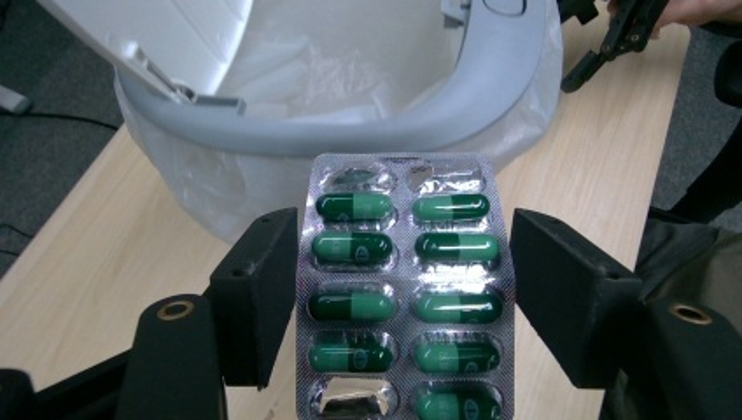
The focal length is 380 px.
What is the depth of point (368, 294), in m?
0.083
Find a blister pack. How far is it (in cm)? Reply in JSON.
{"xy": [405, 275], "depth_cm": 8.6}
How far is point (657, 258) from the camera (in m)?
0.472
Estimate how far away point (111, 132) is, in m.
1.292
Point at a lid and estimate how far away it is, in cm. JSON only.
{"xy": [168, 39], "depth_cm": 16.8}
